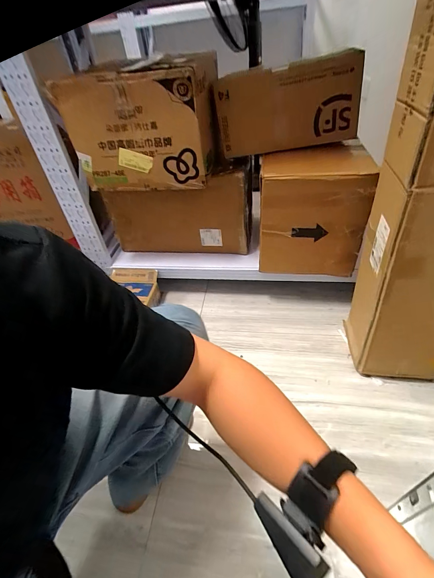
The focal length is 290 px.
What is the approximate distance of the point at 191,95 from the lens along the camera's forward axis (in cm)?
71.0

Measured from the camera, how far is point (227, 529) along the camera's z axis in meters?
0.609

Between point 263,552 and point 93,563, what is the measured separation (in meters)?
0.346

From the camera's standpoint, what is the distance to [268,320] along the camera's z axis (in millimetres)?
1026

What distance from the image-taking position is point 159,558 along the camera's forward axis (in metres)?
0.578

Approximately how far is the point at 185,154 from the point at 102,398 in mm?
654

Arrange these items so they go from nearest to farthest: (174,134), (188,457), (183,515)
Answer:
(183,515), (188,457), (174,134)

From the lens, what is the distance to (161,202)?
3.452ft

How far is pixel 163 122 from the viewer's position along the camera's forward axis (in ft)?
2.594

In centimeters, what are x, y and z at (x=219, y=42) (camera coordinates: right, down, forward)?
(1.5, -145.4, 169.9)

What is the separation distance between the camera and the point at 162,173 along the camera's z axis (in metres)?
0.851

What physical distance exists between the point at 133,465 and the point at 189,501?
0.603 ft

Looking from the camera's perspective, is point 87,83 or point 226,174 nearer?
point 87,83

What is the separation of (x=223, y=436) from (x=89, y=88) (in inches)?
34.10

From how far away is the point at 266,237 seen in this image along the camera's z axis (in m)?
0.916

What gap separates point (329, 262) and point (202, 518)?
76.0cm

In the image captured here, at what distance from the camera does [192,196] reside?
1005mm

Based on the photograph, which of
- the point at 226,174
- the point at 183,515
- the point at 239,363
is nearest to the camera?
the point at 239,363

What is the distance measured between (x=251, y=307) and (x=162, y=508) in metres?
0.654

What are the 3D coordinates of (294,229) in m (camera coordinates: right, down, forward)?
(0.233, -0.180, 0.866)

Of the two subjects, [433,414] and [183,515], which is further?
[433,414]

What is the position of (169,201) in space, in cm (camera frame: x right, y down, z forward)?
(-17.2, -31.5, 104.2)
